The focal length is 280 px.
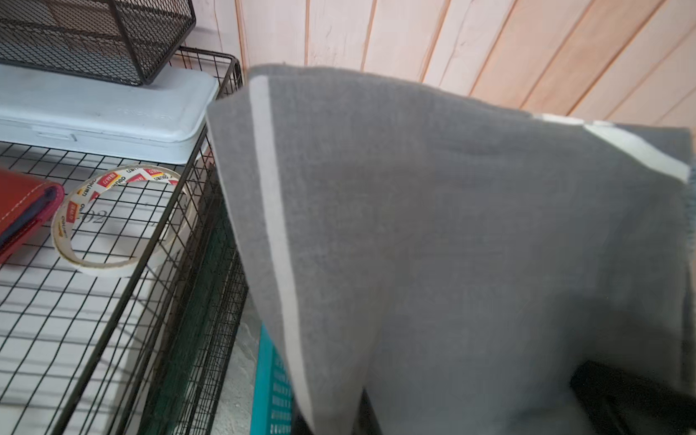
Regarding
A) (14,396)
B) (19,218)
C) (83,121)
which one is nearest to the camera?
(14,396)

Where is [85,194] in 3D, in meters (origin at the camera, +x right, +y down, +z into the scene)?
(-0.185, -0.015, 0.191)

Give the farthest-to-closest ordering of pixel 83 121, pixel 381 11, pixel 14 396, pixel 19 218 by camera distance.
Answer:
pixel 381 11 > pixel 83 121 > pixel 19 218 > pixel 14 396

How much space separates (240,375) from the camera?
325 millimetres

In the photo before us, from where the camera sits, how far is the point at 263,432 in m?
0.22

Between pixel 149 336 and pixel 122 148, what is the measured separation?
13.4cm

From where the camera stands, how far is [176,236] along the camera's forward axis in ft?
0.60

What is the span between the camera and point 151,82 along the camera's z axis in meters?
0.20

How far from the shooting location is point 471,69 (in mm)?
351

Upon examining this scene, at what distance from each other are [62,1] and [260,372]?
37.7 centimetres

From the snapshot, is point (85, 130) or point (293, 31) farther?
point (293, 31)

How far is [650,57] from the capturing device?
34.3 cm

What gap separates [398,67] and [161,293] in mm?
329

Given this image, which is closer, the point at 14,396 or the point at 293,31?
the point at 14,396

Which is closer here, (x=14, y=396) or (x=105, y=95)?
(x=14, y=396)

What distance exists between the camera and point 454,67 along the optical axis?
0.35 m

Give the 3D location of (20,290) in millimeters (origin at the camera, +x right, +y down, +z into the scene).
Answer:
(-198, 41, 158)

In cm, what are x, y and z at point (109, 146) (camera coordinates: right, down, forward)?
(-18.2, -5.0, 20.9)

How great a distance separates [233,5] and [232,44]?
38mm

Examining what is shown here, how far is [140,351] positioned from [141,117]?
0.16 meters

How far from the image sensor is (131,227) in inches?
7.48

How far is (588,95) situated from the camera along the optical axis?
37.7cm

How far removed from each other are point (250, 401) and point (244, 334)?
0.242 feet
